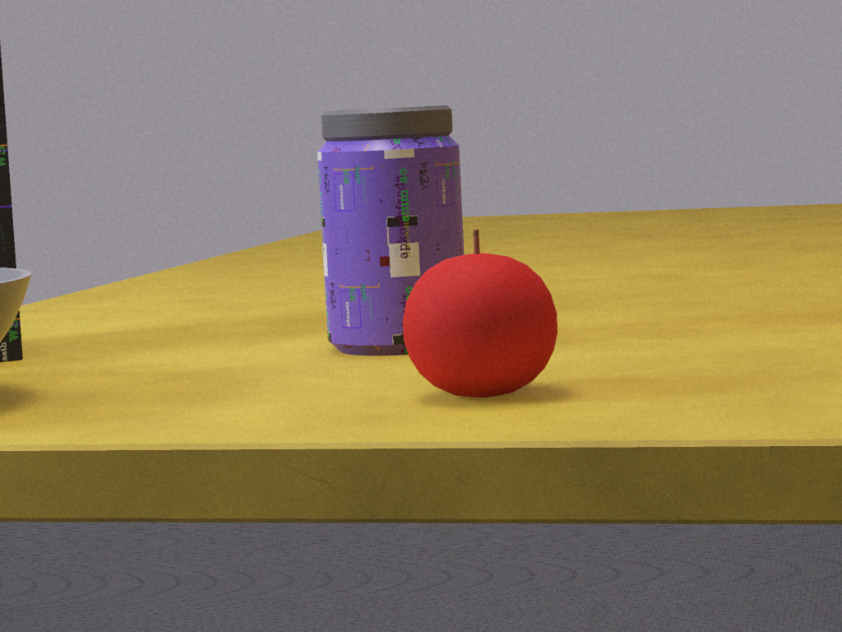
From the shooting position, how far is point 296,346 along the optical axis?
1.02 meters

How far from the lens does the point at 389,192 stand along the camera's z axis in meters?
0.95

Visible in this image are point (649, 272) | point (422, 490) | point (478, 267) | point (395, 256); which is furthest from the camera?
point (649, 272)

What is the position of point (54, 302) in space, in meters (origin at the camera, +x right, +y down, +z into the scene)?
(-0.251, -0.009, 1.343)

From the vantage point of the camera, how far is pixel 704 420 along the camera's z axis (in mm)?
727

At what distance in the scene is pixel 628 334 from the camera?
100.2 centimetres

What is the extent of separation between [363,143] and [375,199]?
28 millimetres

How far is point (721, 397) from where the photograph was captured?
78.2cm

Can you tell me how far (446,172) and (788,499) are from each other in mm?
332

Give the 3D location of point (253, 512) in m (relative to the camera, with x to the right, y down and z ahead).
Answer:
(-0.062, 0.073, 0.729)

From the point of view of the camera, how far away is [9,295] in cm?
84.4

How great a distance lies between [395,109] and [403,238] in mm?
63

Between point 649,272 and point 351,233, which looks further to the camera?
point 649,272

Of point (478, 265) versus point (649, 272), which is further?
point (649, 272)

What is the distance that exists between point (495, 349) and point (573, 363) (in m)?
0.13

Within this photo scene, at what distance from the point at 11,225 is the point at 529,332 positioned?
34.4 centimetres

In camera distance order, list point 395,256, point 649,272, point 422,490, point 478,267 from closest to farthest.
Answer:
point 422,490, point 478,267, point 395,256, point 649,272

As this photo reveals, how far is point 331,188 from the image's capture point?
96.4 centimetres

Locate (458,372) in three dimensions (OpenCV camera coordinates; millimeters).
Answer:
(15, 23, 789)

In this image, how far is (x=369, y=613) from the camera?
12.365 ft

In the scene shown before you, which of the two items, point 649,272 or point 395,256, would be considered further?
point 649,272

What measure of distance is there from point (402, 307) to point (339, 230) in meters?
0.05

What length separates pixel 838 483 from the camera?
0.68 m
